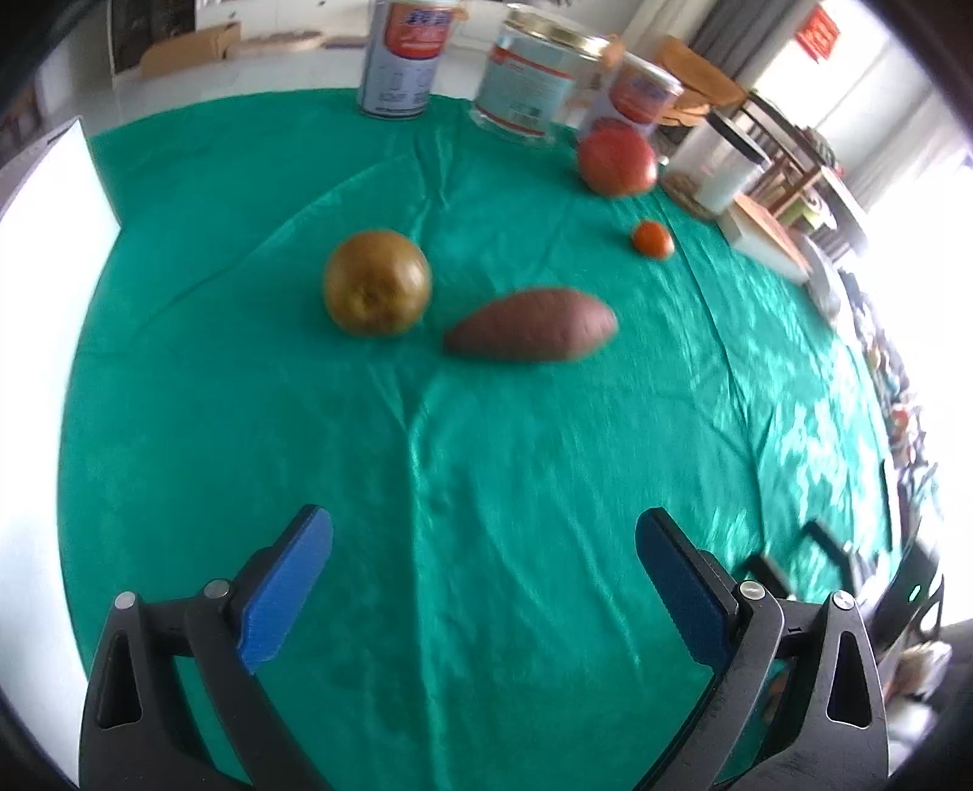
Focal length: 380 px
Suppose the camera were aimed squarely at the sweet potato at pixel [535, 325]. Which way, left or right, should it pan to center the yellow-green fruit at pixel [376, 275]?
left
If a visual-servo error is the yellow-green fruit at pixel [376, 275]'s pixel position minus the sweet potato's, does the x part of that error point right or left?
left
